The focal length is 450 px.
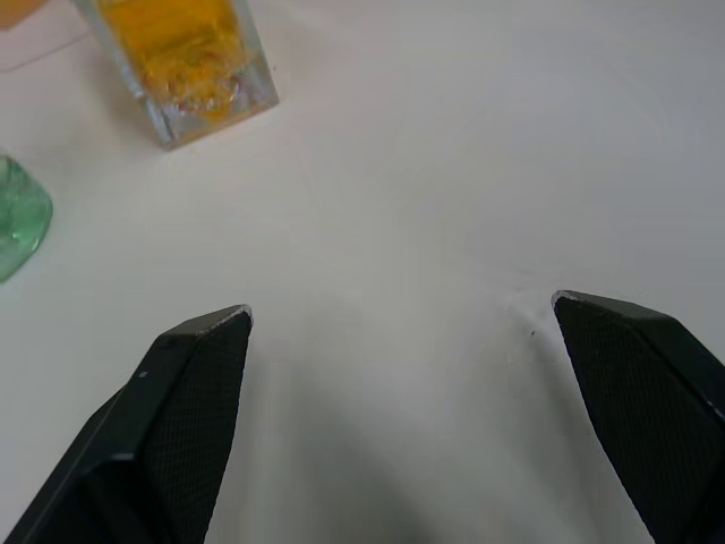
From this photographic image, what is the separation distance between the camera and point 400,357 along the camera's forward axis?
117 millimetres

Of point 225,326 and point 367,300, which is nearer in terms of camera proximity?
point 225,326

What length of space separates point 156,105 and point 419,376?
0.452 ft

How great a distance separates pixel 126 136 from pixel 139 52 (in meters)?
0.054

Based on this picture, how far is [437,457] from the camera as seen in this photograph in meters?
0.102

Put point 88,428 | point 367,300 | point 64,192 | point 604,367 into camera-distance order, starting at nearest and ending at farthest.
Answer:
point 88,428 → point 604,367 → point 367,300 → point 64,192

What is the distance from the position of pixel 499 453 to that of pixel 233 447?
2.41 inches

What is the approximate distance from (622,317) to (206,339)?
2.83 inches

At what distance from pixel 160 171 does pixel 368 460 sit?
141mm

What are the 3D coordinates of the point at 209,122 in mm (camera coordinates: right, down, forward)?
(-62, -59, 181)

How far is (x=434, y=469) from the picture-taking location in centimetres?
10.0

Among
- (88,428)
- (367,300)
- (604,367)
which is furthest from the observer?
(367,300)

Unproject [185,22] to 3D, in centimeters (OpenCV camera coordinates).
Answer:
(-6.3, -8.7, 15.8)

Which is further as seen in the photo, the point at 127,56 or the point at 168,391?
the point at 127,56

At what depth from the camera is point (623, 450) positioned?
0.076m

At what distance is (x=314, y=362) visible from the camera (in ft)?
0.391

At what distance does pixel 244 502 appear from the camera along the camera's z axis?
0.325 ft

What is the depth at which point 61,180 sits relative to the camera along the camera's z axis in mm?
188

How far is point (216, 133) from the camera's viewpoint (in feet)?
0.614

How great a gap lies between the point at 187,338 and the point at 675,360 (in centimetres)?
7.6

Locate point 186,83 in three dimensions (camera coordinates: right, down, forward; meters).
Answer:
(-0.067, -0.070, 0.169)

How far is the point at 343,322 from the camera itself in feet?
0.411

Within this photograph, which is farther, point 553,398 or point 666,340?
point 553,398
